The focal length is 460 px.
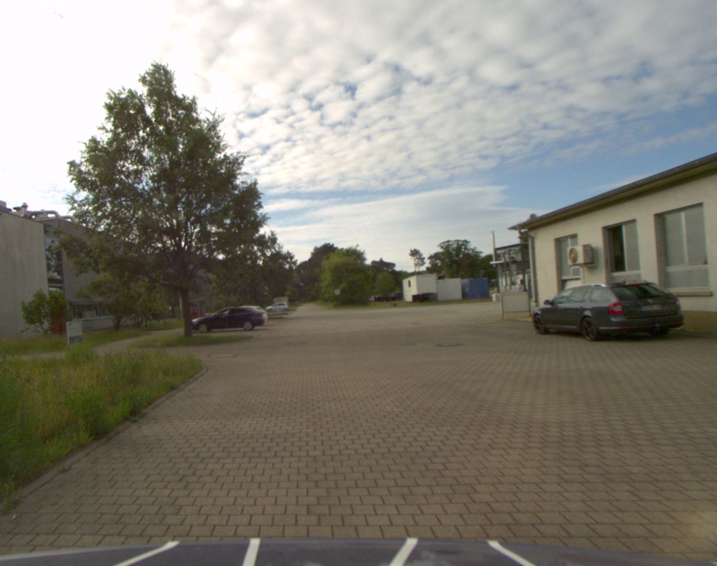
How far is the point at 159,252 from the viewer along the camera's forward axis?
18.4 metres

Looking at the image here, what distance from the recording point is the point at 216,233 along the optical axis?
1835cm

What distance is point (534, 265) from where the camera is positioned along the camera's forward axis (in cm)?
2260

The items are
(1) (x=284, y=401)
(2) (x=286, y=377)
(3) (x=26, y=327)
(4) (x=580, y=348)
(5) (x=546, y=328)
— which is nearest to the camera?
(1) (x=284, y=401)

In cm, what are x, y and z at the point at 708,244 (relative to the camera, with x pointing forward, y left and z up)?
(1377, -826, 87)

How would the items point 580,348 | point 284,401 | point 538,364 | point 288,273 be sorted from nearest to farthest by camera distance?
point 284,401 < point 538,364 < point 580,348 < point 288,273

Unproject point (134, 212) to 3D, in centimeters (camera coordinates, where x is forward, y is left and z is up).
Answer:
(1950, 1019, 326)

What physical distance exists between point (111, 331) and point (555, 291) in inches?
920

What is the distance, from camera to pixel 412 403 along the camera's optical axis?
7163 millimetres

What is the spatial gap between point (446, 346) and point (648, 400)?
28.0ft

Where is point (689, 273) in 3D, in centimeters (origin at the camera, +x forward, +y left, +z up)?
(1462, -838, 17)

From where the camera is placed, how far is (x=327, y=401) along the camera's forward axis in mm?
7418

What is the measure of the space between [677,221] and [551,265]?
6348 mm

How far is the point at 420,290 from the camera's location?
203 feet

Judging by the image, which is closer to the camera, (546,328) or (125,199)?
(546,328)

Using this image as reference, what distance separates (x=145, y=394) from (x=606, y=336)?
1115cm

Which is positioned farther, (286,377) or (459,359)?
(459,359)

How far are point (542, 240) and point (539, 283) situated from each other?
185 centimetres

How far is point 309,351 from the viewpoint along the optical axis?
15494 mm

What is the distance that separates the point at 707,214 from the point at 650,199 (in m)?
2.09

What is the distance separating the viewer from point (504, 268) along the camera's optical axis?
7209cm

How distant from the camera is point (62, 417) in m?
4.80

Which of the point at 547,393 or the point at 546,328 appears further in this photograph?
the point at 546,328
